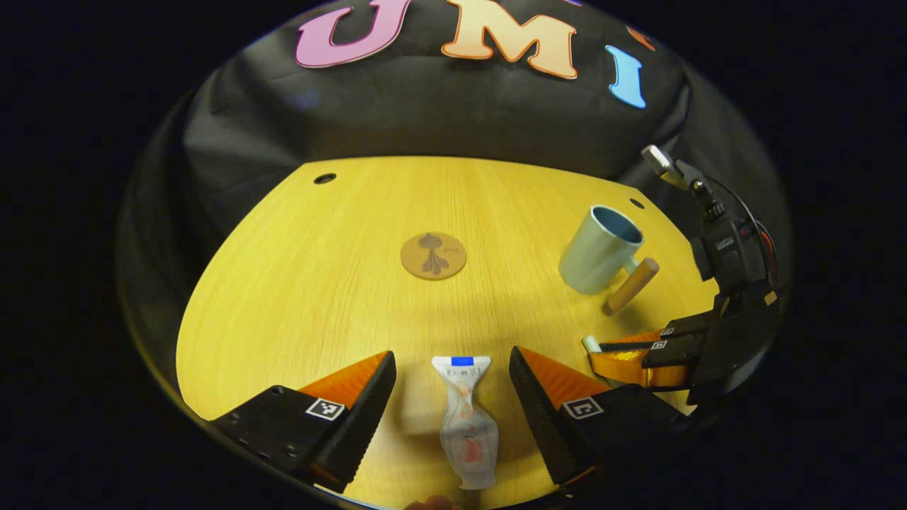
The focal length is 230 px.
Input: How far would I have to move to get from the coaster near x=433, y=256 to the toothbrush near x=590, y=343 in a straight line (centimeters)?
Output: approx. 21.6 cm
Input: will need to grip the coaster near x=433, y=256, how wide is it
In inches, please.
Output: approx. 3.2 in
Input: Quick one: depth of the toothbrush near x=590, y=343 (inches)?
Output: approx. 7.5 in
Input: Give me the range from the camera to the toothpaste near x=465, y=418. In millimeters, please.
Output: approx. 134 mm
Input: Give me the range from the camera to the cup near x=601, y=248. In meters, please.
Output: approx. 0.201 m
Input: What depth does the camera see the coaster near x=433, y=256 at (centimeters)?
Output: approx. 27.7 cm
